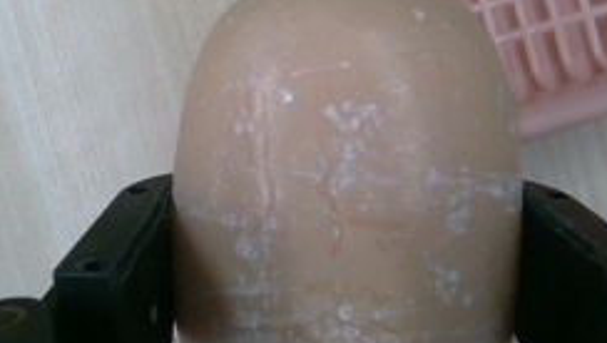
Q: What depth does the camera see the spot at pixel column 123, row 88 at? (Unit: cm)
A: about 16.0cm
Q: distance from camera to the spot at pixel column 379, row 229? (Unit: cm)
A: about 7.1cm
Q: Estimate depth: the spot at pixel column 240, row 232. (Unit: cm)
A: about 7.4cm
Q: What's the camera depth reading for the spot at pixel column 13, row 90? (Unit: cm)
A: about 15.9cm
Q: Report the depth value at the spot at pixel column 177, row 306. (Unit: cm)
A: about 8.3cm
Q: Tell me the distance from the viewpoint to the spot at pixel column 73, row 232. (Unit: cm)
A: about 16.1cm
Q: camera to the spot at pixel column 125, row 167 distance pls
(Unit: cm)
A: about 16.1cm
